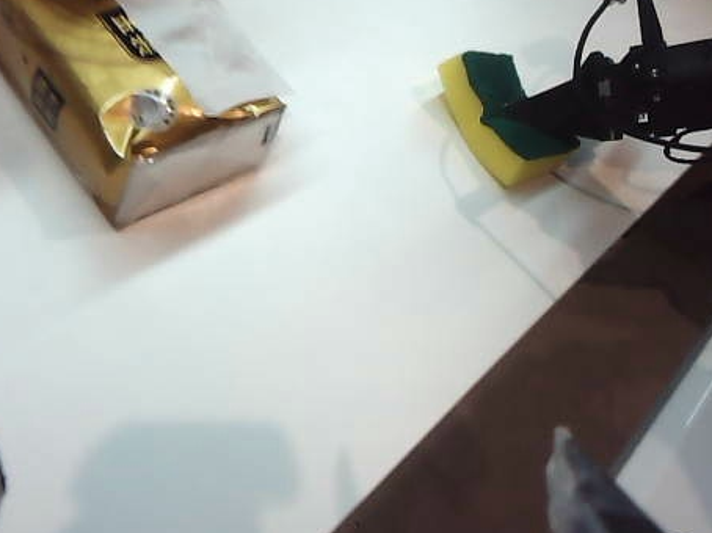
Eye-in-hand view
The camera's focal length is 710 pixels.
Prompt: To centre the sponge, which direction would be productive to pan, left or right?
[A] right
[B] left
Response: A

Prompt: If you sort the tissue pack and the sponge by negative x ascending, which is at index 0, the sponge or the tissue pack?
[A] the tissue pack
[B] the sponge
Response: B

